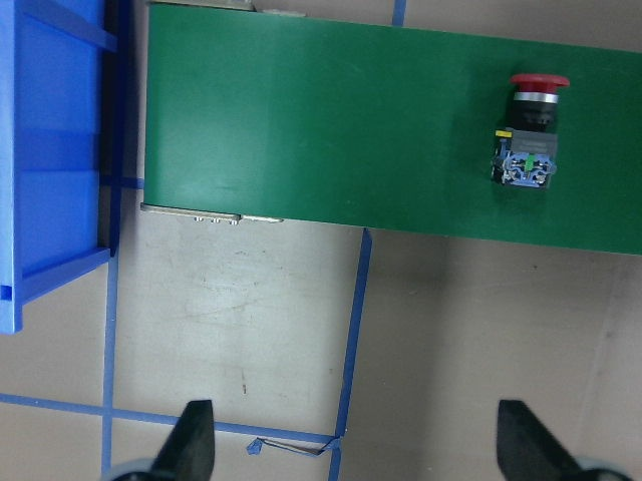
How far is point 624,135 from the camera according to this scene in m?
0.351

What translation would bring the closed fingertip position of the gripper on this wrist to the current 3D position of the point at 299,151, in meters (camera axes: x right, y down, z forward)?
(-0.031, -0.127, 0.197)

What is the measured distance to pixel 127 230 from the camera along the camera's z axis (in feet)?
1.445

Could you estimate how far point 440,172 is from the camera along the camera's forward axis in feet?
1.174

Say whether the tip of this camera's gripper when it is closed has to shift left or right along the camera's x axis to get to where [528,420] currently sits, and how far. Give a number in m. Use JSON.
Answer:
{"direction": "right", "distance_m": 0.044}

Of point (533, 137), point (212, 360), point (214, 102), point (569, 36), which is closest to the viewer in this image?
point (533, 137)

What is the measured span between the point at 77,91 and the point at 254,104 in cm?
14.7

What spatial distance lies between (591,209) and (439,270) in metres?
0.136

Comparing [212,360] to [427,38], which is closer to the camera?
[427,38]

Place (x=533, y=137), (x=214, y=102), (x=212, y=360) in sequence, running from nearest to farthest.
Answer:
(x=533, y=137) → (x=214, y=102) → (x=212, y=360)

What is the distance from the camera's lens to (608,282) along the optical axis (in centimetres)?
44.0

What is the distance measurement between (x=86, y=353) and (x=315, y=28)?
0.375 m

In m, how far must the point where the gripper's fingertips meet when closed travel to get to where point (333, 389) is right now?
0.319

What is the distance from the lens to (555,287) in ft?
1.450

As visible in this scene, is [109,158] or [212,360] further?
[212,360]

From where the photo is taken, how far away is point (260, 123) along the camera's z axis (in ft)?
1.160

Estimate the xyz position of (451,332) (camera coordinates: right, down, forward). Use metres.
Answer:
(0.125, 0.087, 0.452)

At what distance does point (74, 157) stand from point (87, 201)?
0.152ft

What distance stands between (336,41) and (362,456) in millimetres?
395

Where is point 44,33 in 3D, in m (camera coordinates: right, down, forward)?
(-0.191, -0.143, 0.317)

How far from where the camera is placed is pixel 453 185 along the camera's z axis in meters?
0.360

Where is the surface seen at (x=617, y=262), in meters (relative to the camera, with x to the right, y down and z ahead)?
(0.276, 0.018, 0.436)

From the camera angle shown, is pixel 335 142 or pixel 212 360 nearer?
pixel 335 142

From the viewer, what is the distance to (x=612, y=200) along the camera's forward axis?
0.360 metres

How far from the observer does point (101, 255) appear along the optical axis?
1.398 ft

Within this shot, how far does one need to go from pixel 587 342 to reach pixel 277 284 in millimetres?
306

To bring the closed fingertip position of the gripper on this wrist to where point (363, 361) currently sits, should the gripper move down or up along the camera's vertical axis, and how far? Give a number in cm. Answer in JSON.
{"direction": "down", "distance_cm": 6.0}
